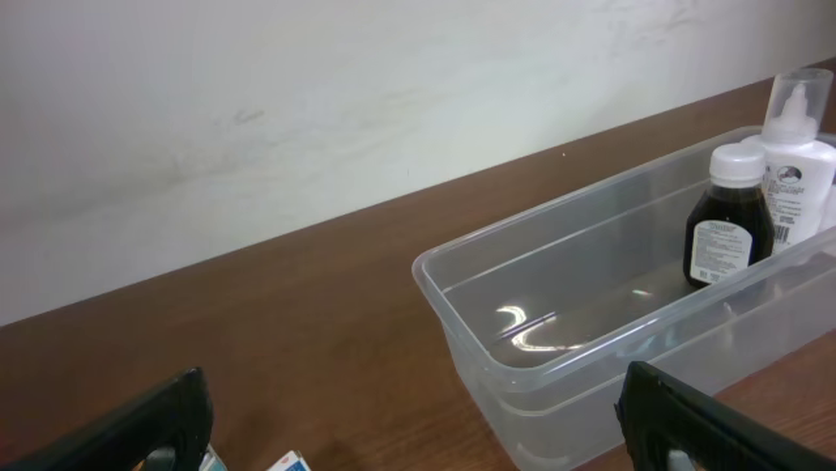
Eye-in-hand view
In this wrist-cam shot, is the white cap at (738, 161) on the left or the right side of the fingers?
Right!
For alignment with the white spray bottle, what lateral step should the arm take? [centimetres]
About 27.1 cm right.
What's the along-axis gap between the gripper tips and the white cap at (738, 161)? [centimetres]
I'd say 20.1 cm.
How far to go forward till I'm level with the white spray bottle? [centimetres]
The white spray bottle: 22.4 cm.
